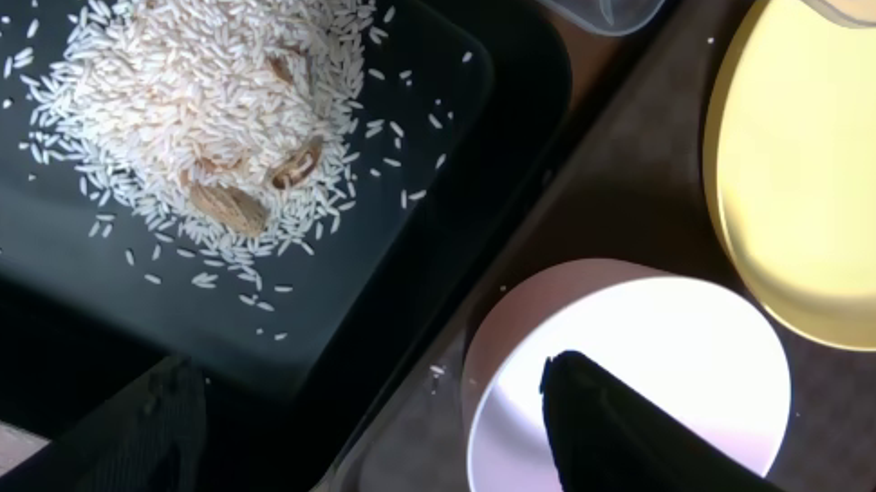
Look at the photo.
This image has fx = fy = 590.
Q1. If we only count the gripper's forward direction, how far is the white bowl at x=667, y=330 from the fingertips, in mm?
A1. ~108 mm

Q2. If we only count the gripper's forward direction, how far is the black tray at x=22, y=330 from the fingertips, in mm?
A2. ~89 mm

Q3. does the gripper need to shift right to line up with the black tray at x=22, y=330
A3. No

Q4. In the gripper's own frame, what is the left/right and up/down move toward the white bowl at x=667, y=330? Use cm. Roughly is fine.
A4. 12 cm right, 8 cm down

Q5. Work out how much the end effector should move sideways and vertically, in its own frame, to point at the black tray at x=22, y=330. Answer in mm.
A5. 122 mm left, 67 mm down

